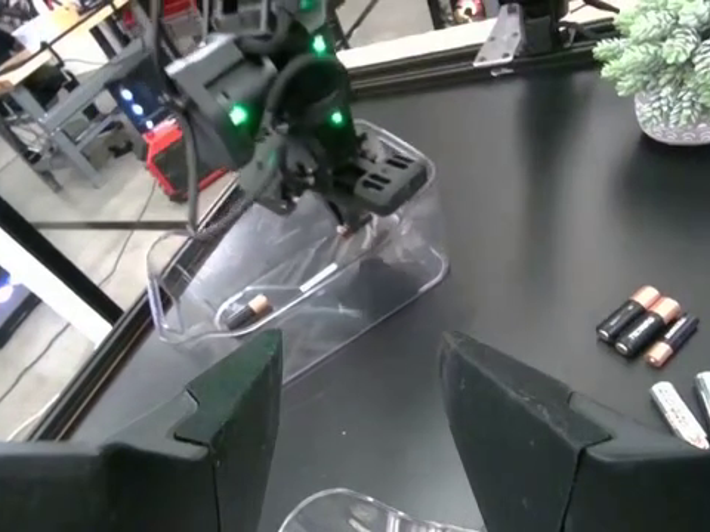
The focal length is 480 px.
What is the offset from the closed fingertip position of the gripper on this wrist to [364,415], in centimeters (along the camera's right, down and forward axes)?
(0.6, 9.6, 26.0)

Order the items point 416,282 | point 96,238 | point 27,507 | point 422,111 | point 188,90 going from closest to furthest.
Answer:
1. point 27,507
2. point 188,90
3. point 416,282
4. point 422,111
5. point 96,238

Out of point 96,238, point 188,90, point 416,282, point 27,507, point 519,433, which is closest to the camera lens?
point 27,507

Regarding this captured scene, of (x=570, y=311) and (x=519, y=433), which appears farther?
(x=570, y=311)

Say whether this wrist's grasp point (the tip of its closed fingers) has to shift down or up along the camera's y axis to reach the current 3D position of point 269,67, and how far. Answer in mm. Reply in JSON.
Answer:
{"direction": "up", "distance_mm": 153}

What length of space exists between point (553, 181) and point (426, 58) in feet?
1.178

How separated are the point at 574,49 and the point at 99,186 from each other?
3.140 m

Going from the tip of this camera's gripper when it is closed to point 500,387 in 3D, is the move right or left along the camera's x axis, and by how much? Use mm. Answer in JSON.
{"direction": "right", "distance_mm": 22}

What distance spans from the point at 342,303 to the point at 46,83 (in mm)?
3377

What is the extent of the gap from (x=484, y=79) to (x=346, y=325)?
0.414 meters

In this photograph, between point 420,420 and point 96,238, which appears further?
point 96,238

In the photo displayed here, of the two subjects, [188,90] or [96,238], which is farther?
[96,238]

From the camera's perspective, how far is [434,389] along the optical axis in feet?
1.199

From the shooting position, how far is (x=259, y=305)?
0.478 meters

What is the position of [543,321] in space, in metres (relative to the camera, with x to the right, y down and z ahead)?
(0.142, 0.042, 0.374)

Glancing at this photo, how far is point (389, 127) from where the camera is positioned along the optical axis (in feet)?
2.156

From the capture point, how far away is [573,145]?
1.641 ft

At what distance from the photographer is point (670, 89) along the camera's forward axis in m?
0.410

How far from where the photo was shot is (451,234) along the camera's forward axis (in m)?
0.474

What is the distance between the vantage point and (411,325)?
41.4cm

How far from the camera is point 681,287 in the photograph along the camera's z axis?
354mm

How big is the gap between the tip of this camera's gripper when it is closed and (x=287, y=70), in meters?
0.268

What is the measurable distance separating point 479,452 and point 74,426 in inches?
20.52

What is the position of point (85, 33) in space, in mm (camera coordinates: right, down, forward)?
(-1795, -1550, 3035)

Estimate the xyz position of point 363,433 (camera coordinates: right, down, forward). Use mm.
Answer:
(5, 126, 360)

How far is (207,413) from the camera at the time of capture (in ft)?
0.211

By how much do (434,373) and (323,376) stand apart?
0.313ft
